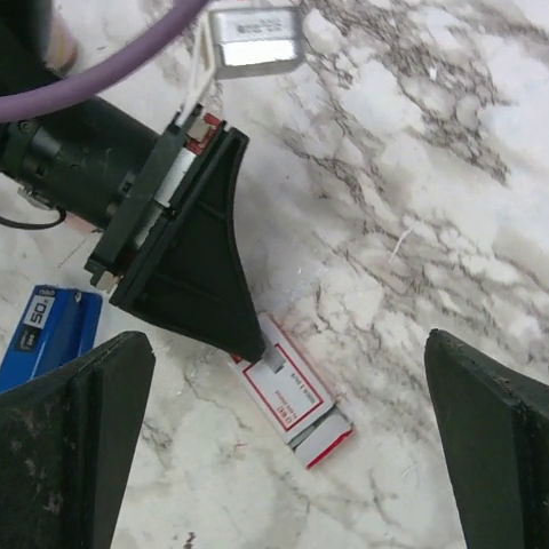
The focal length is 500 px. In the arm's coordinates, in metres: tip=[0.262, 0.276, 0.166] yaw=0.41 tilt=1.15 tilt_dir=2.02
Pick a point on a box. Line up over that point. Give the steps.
Box: at (297, 395)
Going straight down, the gripper lands at: (318, 375)
Error right in the picture ≈ -0.011 m
Error up in the picture ≈ -0.011 m
Picture right, in the arm's axes = (cos(yaw), sin(yaw)) = (cos(0.41), sin(0.41)) = (0.917, 0.399)
Picture up, in the arm's axes = (-sin(yaw), cos(yaw)) = (-0.399, 0.917)
Move = error right * picture right + error up * picture up = -0.011 * (0.917, 0.399) + (-0.011) * (-0.399, 0.917) = (-0.006, -0.014) m
Goal = tip + move = (0.262, 0.276) + (-0.006, -0.014) = (0.256, 0.262) m
Distance to move = sqrt((-0.006)^2 + (-0.014)^2) = 0.015 m
Already lined up (within 0.02 m)? 0.015 < 0.02, so yes
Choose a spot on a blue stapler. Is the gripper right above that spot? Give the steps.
Blue stapler: at (50, 337)
Going straight down, the gripper lands at: (318, 375)
Error right in the picture ≈ -0.150 m
Error up in the picture ≈ 0.021 m
Picture right, in the arm's axes = (cos(yaw), sin(yaw)) = (cos(0.41), sin(0.41)) = (0.917, 0.399)
Picture up, in the arm's axes = (-sin(yaw), cos(yaw)) = (-0.399, 0.917)
Move = error right * picture right + error up * picture up = -0.150 * (0.917, 0.399) + 0.021 * (-0.399, 0.917) = (-0.146, -0.041) m
Goal = tip + move = (0.262, 0.276) + (-0.146, -0.041) = (0.116, 0.235) m
Distance to move = sqrt((-0.146)^2 + (-0.041)^2) = 0.152 m
Lined up (within 0.02 m)? 0.152 >= 0.02, so no
